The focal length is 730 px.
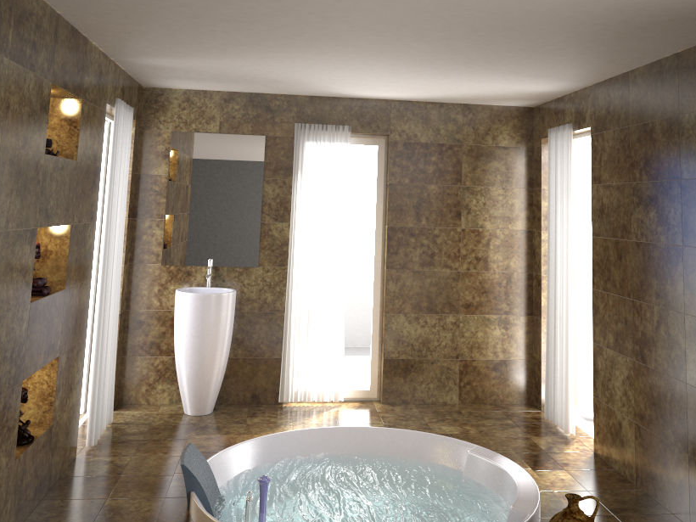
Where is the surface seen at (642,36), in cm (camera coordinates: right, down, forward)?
(151, -113, 357)

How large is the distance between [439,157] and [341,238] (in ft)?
3.55

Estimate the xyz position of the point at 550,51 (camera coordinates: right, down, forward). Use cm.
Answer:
(116, -118, 402)

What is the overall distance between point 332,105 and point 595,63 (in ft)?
8.05

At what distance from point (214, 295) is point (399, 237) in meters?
1.59

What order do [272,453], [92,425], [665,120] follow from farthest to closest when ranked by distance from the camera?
1. [92,425]
2. [272,453]
3. [665,120]

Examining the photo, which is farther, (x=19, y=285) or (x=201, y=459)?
(x=201, y=459)

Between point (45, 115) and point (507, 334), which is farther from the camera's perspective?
point (507, 334)

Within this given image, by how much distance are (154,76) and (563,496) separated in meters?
3.91

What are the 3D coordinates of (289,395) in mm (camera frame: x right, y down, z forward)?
(-461, 1032, 6195)

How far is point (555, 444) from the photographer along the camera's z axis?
541cm

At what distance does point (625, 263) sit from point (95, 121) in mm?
3434

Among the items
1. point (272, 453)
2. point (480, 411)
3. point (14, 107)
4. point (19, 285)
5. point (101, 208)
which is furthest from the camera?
point (480, 411)

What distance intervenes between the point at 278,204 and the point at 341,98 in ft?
3.39

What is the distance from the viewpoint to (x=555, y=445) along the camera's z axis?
5.39 meters

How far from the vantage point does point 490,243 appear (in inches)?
249

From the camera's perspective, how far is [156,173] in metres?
6.02

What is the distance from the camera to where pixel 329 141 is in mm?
6098

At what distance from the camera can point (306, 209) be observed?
615 centimetres

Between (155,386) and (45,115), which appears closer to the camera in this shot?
(45,115)

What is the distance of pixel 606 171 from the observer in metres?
4.88

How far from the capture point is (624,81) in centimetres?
456

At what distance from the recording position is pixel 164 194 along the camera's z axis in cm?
604
